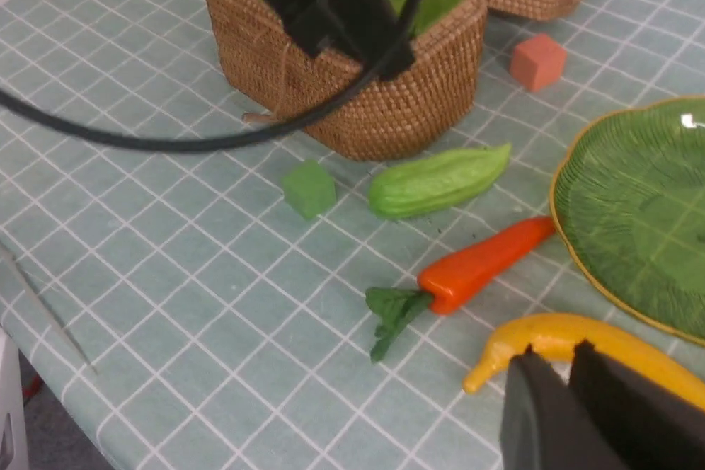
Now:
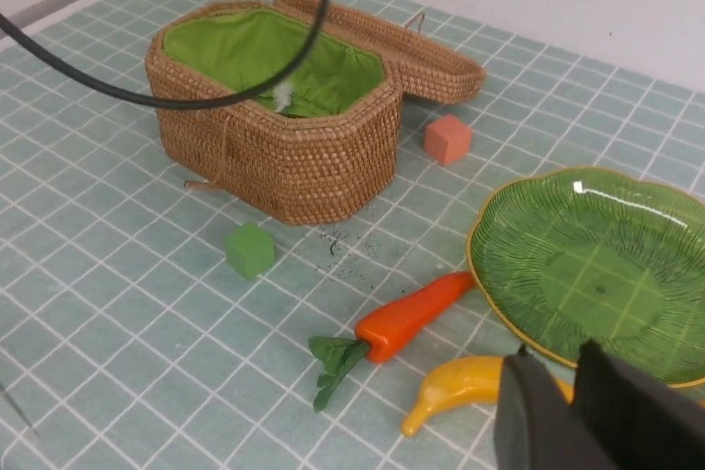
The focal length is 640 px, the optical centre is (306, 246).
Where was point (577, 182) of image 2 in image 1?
[686, 115]
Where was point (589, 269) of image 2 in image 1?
[690, 214]
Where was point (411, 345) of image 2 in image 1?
[480, 296]
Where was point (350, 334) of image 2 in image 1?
[413, 283]
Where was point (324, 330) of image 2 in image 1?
[385, 276]
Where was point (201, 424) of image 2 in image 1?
[255, 369]
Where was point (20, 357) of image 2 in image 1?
[80, 294]
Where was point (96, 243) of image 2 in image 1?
[154, 178]
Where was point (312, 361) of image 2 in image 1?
[369, 312]
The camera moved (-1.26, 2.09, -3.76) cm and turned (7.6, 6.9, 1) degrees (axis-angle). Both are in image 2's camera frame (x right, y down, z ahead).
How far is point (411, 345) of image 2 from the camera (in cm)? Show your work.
In image 1: (480, 296)
Lens distortion: small
With the camera's turn undone = (480, 296) rotated by (-7.6, -6.9, -1) degrees = (403, 378)
Parallax in y = 378 - 345 = 33 px
Pixels from centre = 378 - 246 = 132 px
Depth = (focal length · move down - pixels from centre · move ahead) / parallax = (640 · 2.09 - 132 · (-3.76)) / 33 = (1337.6 - (-496.32)) / 33 = 1833.92 / 33 = 55.6 cm
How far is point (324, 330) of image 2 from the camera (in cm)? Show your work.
In image 1: (385, 276)
Lens distortion: small
With the camera's turn undone = (385, 276) rotated by (-7.6, -6.9, -1) degrees = (309, 361)
Parallax in y = 361 - 330 = 31 px
Pixels from centre = 361 - 246 = 115 px
Depth = (focal length · move down - pixels from centre · move ahead) / parallax = (640 · 2.09 - 115 · (-3.76)) / 31 = (1337.6 - (-432.4)) / 31 = 1770 / 31 = 57.1 cm
